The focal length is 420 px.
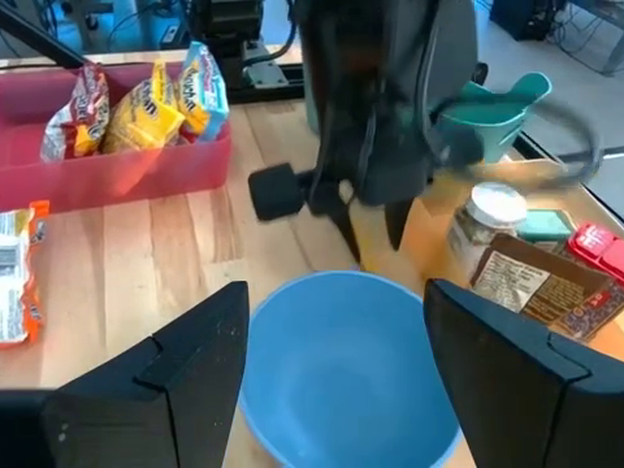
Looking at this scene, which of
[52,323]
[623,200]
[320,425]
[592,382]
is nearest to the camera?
[592,382]

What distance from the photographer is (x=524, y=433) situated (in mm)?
73

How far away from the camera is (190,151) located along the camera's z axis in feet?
1.405

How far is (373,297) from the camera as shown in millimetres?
325

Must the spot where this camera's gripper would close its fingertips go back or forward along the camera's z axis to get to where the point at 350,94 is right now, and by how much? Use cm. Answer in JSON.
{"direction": "forward", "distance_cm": 16.5}

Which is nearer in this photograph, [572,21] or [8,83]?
[8,83]

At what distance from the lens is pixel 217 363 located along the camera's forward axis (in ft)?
0.256

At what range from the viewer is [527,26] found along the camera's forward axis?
10.152 ft

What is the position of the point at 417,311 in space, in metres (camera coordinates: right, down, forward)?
(0.077, 0.057, 0.313)

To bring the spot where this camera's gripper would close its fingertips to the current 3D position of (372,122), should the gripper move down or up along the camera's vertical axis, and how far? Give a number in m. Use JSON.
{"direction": "up", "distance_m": 0.088}

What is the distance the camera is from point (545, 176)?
47.1 centimetres

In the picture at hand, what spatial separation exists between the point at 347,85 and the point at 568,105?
9.273 feet

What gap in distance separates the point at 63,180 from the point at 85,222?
48 millimetres

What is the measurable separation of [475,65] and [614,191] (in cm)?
220.3

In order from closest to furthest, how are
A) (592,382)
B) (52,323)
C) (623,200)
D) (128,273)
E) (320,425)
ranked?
1. (592,382)
2. (320,425)
3. (52,323)
4. (128,273)
5. (623,200)

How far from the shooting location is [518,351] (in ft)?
0.240

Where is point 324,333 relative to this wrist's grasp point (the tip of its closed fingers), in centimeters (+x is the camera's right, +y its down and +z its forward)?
(0.0, 6.0, 22.4)

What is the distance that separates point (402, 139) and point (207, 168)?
251mm

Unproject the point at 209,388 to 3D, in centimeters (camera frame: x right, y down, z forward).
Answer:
(-1.8, 2.7, 7.5)

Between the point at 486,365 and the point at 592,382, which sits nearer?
the point at 592,382

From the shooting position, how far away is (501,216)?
1.084ft

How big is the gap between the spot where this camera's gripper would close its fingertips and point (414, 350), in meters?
0.225

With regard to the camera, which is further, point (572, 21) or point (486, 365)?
point (572, 21)

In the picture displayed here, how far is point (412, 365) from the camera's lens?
1.025 feet

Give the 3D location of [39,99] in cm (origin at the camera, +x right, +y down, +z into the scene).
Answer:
(-32.3, -15.9, 49.2)

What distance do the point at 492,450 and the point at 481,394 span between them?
0.010m

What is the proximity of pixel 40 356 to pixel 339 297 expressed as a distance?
9.35 inches
